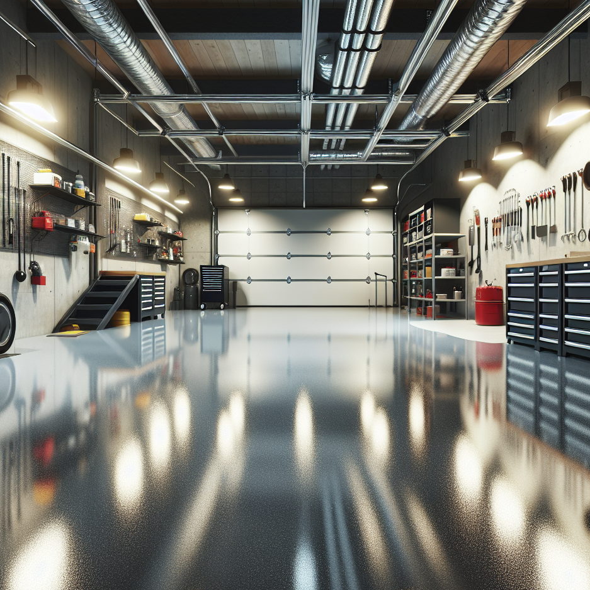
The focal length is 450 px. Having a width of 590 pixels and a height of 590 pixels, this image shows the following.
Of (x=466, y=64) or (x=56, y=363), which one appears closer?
(x=56, y=363)

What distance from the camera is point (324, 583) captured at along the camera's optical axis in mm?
955

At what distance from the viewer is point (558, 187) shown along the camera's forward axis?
18.2ft

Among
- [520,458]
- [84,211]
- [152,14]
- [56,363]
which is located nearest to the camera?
[520,458]

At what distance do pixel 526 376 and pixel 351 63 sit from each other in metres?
4.28

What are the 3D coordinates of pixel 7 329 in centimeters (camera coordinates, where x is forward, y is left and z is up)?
(417, 265, -32)

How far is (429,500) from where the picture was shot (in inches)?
52.2

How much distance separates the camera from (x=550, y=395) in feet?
8.55

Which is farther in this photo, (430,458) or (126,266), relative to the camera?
(126,266)

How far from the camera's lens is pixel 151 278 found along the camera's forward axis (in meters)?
8.25

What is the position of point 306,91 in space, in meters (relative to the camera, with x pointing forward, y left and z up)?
(5.84, -0.15, 2.62)

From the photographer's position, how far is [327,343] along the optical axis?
195 inches

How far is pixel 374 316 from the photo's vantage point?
9606 mm

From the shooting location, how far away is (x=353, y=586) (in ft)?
3.10

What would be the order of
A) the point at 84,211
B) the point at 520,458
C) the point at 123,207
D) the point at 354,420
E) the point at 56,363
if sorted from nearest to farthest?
the point at 520,458
the point at 354,420
the point at 56,363
the point at 84,211
the point at 123,207

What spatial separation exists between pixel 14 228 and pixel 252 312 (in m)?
6.65

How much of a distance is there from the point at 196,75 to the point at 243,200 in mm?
4607

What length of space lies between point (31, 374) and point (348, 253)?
10651 mm

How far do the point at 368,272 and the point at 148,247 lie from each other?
6.29 m

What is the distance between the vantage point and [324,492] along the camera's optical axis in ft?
4.52

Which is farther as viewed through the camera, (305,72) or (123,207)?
(123,207)

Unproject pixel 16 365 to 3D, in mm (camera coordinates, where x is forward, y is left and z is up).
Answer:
(3630, 2242, -569)

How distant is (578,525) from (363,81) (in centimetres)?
593
